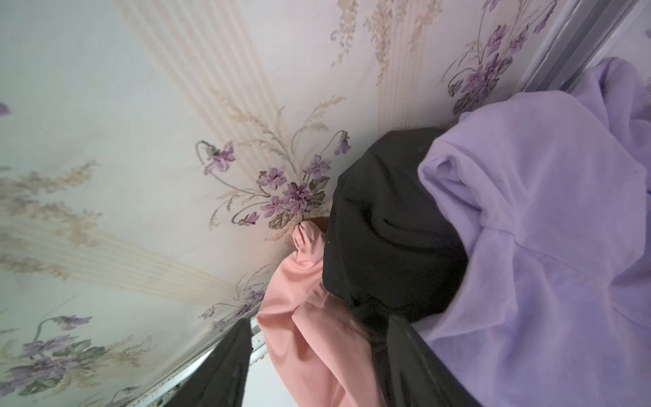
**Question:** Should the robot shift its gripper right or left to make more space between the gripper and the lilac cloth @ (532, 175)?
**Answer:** left

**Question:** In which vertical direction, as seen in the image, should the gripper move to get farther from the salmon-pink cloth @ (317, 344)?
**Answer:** up

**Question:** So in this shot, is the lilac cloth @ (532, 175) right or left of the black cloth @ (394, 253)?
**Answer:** right

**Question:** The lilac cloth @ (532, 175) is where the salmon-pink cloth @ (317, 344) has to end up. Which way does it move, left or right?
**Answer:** right

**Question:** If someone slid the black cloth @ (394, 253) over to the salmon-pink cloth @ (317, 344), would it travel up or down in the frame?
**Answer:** down

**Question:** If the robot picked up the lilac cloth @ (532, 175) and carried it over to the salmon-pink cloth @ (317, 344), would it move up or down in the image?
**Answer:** down

